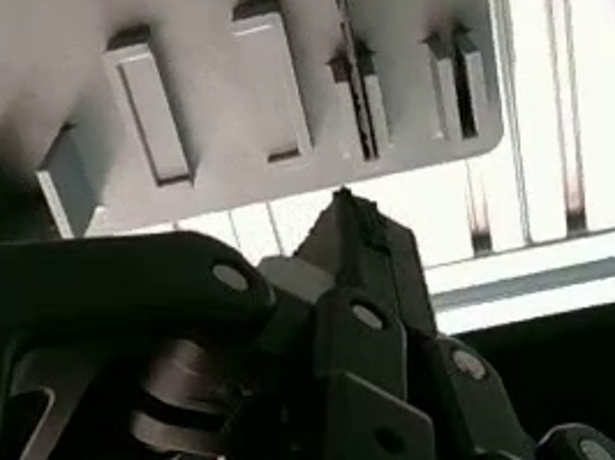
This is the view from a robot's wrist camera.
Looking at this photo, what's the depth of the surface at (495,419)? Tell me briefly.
Depth: 4.7 inches.
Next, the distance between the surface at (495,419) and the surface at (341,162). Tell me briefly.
9.8 inches
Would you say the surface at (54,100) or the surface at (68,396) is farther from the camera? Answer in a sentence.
I'd go with the surface at (54,100).
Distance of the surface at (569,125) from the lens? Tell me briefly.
About 14.4 inches.
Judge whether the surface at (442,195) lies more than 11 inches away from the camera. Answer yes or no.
Yes.
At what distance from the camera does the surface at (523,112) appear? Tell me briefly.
About 14.2 inches.
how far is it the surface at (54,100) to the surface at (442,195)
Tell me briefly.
Roughly 6.2 inches in a straight line.
